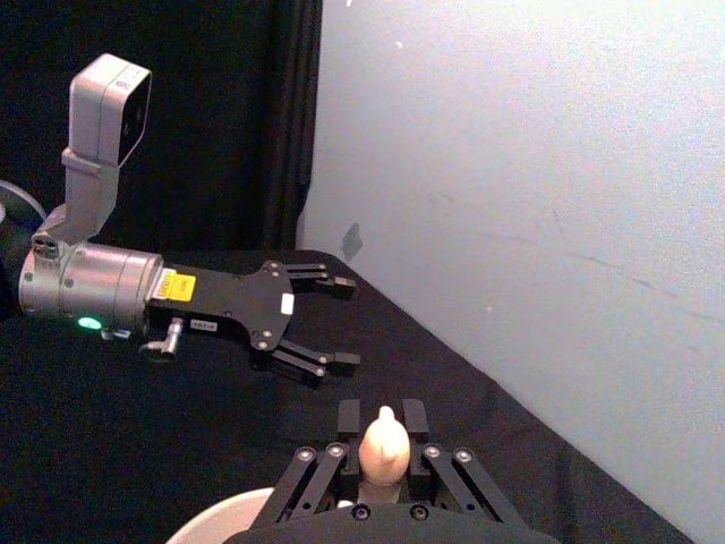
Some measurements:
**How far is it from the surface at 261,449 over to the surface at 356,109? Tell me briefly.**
59 centimetres

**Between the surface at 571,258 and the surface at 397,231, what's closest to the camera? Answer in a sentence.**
The nearer one is the surface at 571,258.

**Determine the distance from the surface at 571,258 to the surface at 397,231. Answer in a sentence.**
That's roughly 30 centimetres.

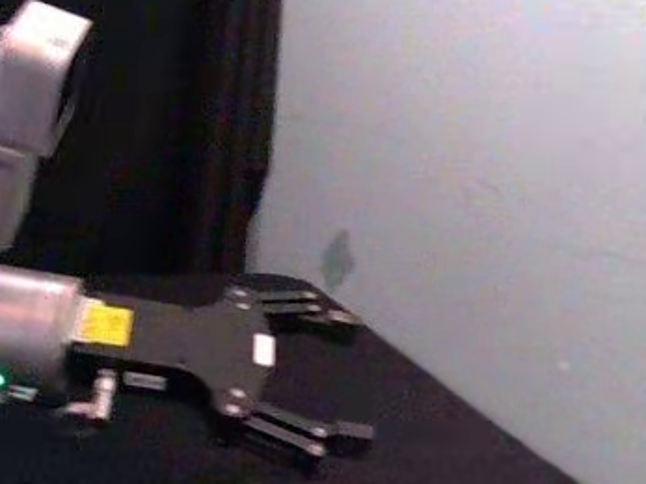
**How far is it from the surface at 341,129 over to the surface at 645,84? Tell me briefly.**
38 centimetres

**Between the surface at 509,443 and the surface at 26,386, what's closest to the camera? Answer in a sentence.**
The nearer one is the surface at 26,386.

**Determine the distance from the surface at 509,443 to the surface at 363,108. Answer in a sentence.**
That's roughly 38 centimetres.

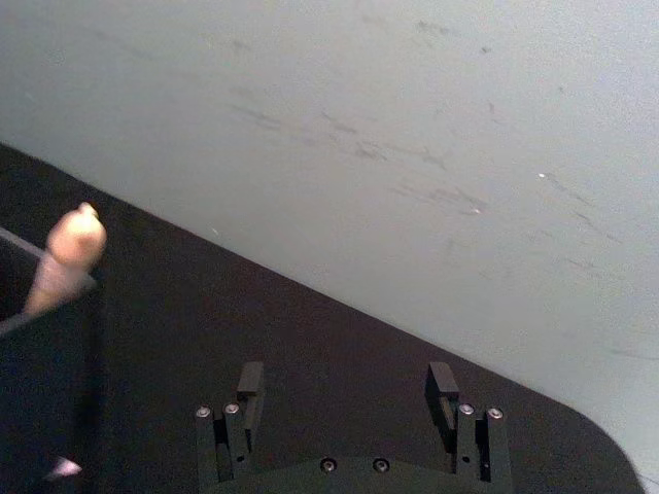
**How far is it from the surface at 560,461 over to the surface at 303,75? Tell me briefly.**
42 centimetres

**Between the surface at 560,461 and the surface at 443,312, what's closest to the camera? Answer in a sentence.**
The nearer one is the surface at 560,461.

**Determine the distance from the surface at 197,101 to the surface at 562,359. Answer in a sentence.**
That's roughly 47 centimetres.

